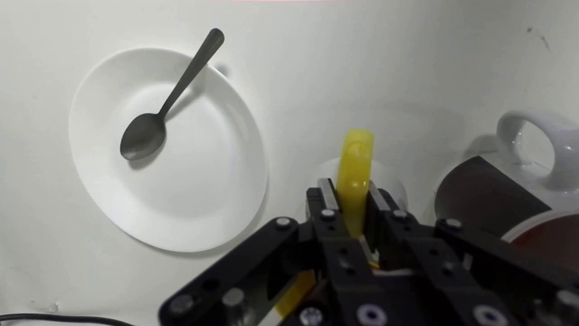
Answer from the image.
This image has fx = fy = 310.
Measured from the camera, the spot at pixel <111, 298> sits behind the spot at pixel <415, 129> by 12.2 cm.
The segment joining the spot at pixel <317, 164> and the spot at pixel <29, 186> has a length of 31.3 cm.
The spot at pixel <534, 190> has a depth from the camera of 17.0 cm.
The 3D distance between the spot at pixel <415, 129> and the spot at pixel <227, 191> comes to 16.9 cm.
